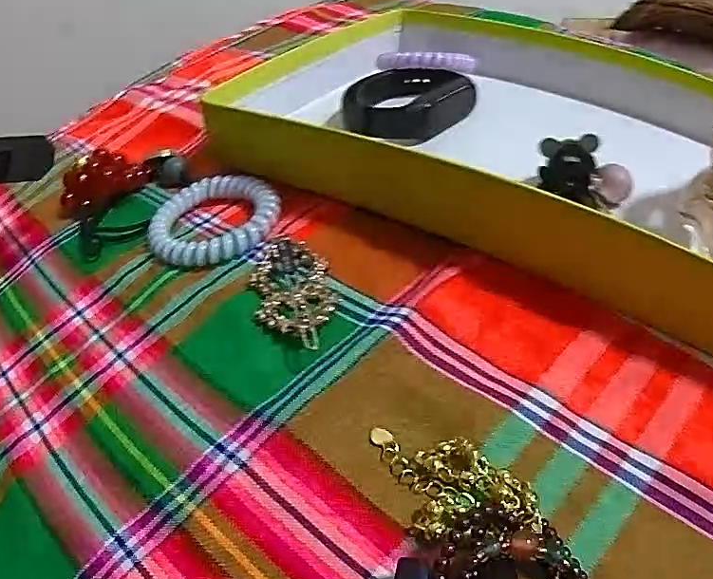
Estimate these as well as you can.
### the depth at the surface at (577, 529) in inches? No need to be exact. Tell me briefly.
The depth is 5 inches.

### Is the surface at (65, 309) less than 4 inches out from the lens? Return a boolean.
false

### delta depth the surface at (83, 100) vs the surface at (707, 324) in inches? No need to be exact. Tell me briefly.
I'd say 28 inches.

